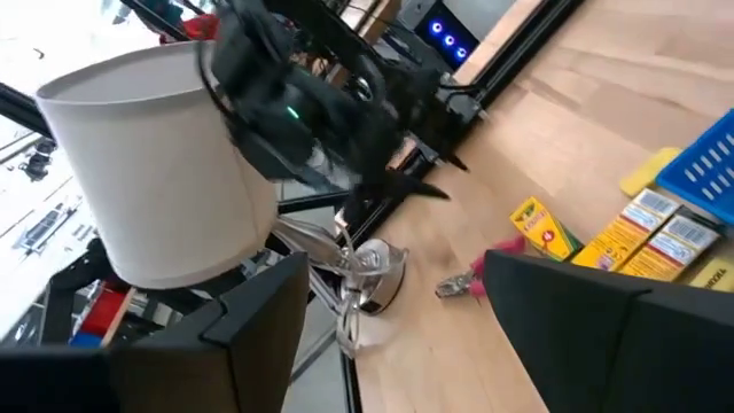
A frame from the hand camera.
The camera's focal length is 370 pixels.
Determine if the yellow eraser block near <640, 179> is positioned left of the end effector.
nope

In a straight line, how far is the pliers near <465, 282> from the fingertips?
38.6 cm

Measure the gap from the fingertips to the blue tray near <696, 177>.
31.3 cm

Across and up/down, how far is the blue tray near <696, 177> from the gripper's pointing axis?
right: 25.0 cm / down: 2.6 cm

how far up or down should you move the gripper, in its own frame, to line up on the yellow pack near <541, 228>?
down: 11.6 cm

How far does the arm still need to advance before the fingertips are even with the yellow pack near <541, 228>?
28.7 cm

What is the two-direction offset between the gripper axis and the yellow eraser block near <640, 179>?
right: 25.8 cm / down: 4.8 cm

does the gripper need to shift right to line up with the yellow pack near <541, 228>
yep

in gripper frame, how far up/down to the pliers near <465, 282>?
down: 20.1 cm

